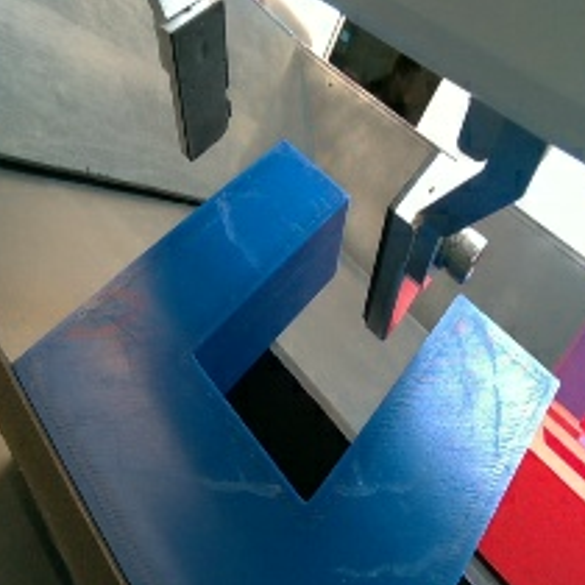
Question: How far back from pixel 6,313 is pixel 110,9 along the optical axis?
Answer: About 153 mm further away.

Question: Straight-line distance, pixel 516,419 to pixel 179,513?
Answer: Close to 117 mm.

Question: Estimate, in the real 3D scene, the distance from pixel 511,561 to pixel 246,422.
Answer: About 163 mm apart.

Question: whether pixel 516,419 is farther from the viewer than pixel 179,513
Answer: Yes

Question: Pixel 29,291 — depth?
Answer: Roughly 177 mm.

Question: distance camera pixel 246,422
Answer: Somewhere near 153 mm.

